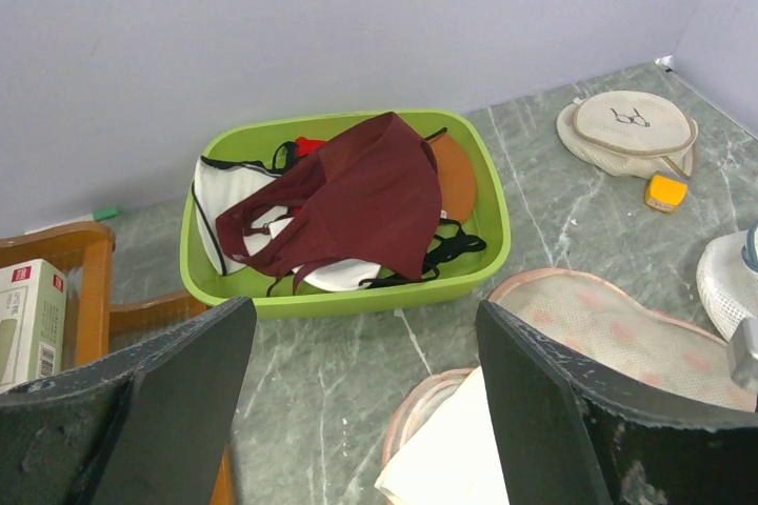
Q1. How far in front of the end effector tip, along its axis, is the lid at 612,331, in centimetres? Digits only.
A1. 17.2

Q2. Which way, and how far, should the hand shift sideways to be centered on the lid at 612,331, in centimetres?
A2. 25.8 to the right

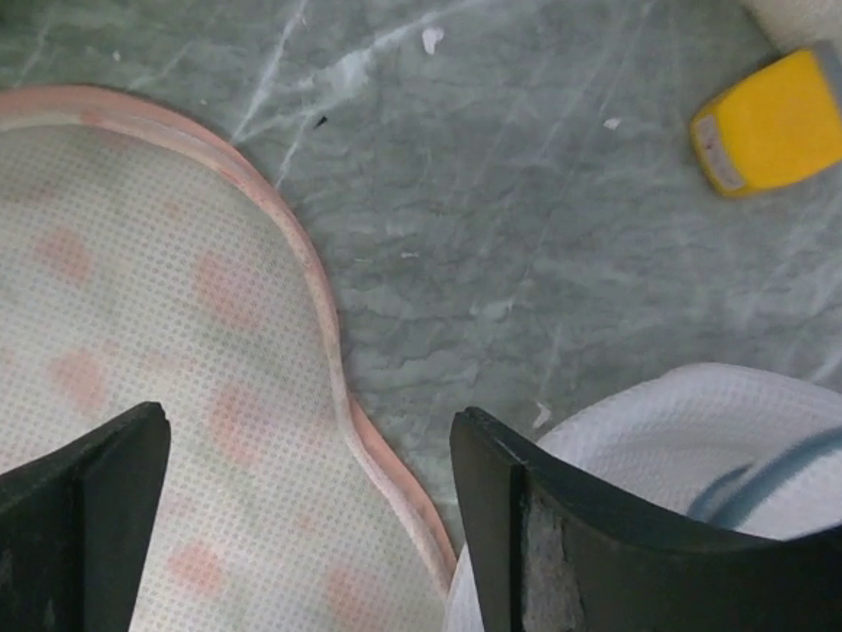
Q3. How far in front of the end effector tip, along its axis, is the yellow block at 780,121, in centimetres? Digits only.
A3. 12.6

Q4. Which way, and how far, should the hand shift sideways to be centered on the yellow block at 780,121, in centimetres?
A4. 16.8 to the right

